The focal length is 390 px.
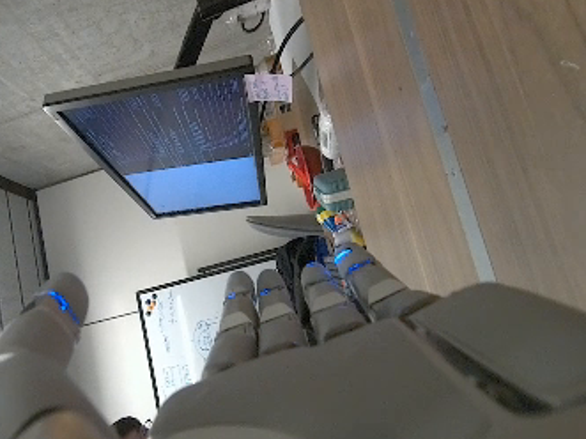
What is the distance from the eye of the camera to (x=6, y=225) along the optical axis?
1.883 metres

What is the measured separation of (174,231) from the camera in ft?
7.508

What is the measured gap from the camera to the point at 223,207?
1.183m

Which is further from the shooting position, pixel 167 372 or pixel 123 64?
pixel 167 372

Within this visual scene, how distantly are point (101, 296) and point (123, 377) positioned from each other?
46.5 cm

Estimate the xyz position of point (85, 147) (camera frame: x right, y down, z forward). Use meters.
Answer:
(-0.424, -0.138, 0.742)

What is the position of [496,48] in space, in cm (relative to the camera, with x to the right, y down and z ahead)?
(8.7, -7.0, 21.1)

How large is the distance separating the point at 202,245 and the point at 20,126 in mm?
1123

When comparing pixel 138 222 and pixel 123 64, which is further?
pixel 138 222

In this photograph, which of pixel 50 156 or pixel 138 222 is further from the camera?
pixel 138 222

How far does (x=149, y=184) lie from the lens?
3.163ft

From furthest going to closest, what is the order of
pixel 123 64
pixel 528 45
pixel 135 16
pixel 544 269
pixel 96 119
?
1. pixel 123 64
2. pixel 135 16
3. pixel 96 119
4. pixel 544 269
5. pixel 528 45

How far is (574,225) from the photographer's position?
0.620 feet

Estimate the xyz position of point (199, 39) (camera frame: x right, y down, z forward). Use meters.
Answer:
(-0.206, -0.353, 0.846)

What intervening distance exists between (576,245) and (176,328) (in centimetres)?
189.7

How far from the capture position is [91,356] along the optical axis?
2075 millimetres

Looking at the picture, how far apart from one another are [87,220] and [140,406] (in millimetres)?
1091

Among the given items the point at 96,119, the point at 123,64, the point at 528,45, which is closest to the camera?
the point at 528,45

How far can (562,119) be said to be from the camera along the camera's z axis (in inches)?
7.23

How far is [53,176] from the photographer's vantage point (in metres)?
2.130

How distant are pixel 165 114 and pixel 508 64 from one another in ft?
1.971

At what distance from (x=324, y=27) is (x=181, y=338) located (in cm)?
168.4

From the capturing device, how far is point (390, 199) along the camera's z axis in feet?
1.300
